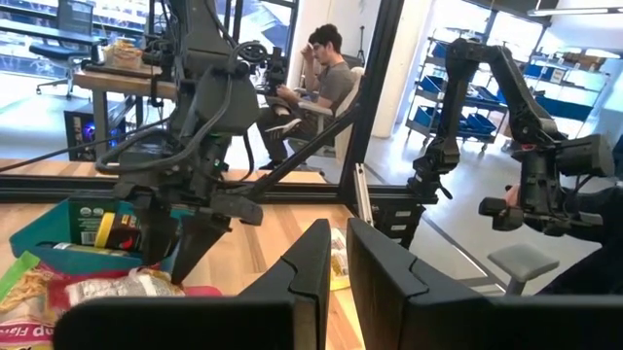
Straight-line distance, point (585,79) to the seated person at (326,79): 14.4 ft.
Point (473,265) appears at a camera distance of 7.5 ft.
The seated person at (326,79) has a depth from the camera of 7.2 ft.
Between point (585,79) and point (282,145), the lens is nearest to point (282,145).
